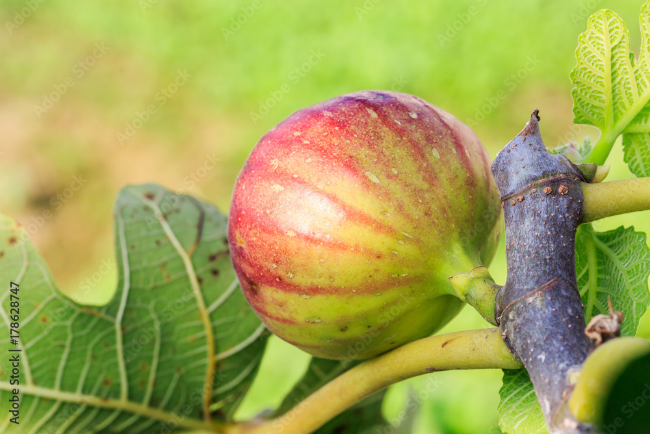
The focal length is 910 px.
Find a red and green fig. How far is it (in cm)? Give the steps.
Pixel: (363, 222)
Endpoints: (259, 315), (468, 128)
Size in pixels = √((468 − 259)² + (315 − 128)²) = 280 px
True size ≈ 4.7 cm
Distance = focal length × true size ÷ size in pixels = 910 × 4.7 ÷ 280 = 15.3 cm
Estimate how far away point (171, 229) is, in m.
0.189
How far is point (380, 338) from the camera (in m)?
0.156
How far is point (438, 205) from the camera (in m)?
0.152
